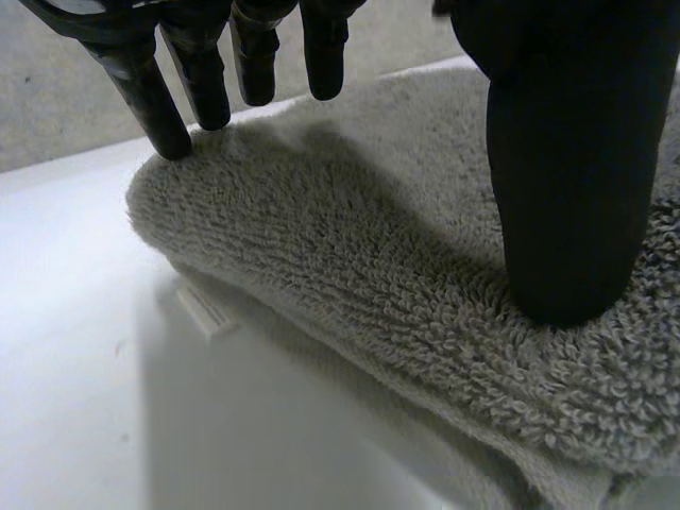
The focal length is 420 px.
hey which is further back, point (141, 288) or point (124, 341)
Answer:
point (141, 288)
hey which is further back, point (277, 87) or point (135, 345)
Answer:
point (277, 87)
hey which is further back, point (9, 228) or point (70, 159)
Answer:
point (70, 159)
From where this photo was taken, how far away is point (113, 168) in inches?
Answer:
20.0 inches
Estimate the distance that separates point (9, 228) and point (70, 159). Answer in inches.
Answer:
7.2 inches
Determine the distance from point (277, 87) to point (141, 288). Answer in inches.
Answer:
18.1 inches
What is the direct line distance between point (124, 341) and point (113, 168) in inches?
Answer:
12.6 inches
